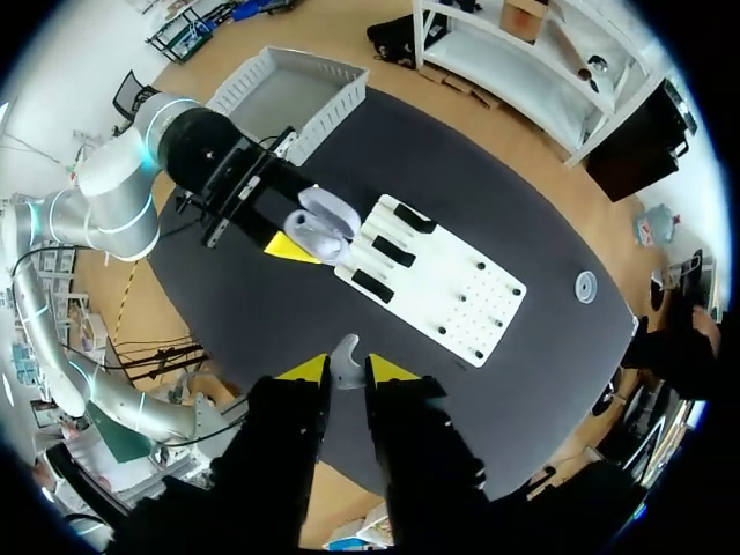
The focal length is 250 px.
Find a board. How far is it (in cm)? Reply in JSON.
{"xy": [446, 303], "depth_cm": 36.4}
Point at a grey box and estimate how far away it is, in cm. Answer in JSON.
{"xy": [322, 67], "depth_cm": 39.9}
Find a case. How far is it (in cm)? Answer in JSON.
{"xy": [324, 228], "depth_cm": 16.4}
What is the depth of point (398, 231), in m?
0.38
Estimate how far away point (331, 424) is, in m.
0.39
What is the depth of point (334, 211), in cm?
15.5
